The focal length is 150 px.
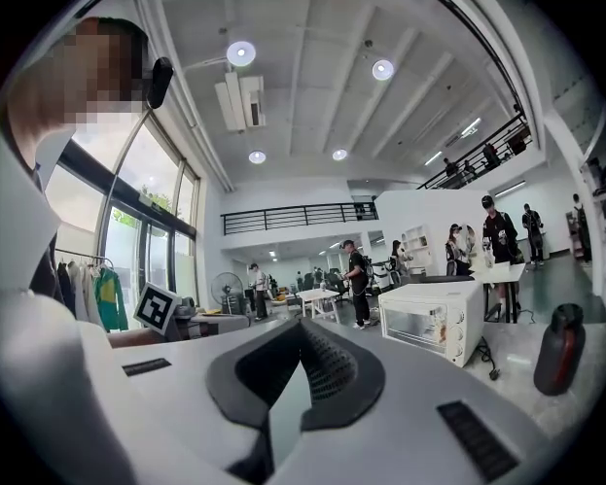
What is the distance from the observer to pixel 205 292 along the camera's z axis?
10.388ft

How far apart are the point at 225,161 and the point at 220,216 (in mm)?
2285

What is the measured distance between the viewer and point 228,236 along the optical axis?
4.661 metres

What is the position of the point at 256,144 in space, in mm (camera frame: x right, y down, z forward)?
(-1690, -3590, 4666)

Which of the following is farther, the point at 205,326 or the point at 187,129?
the point at 187,129

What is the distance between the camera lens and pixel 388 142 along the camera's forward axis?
516.2 centimetres

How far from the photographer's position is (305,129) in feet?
14.907

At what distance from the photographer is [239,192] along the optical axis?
5164 millimetres

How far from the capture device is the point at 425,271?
10.831 feet

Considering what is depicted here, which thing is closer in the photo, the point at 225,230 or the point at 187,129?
the point at 187,129

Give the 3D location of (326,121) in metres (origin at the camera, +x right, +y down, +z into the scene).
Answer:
(0.815, -4.217, 4.287)

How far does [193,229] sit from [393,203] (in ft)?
20.345

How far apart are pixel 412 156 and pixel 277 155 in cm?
662.2

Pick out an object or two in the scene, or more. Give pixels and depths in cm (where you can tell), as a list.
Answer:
- toaster oven [431,321]: 58.3 cm
- jar [558,348]

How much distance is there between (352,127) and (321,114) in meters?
1.491

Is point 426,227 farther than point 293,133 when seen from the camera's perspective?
No

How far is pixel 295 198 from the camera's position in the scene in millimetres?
5364

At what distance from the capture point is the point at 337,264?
306.15 inches
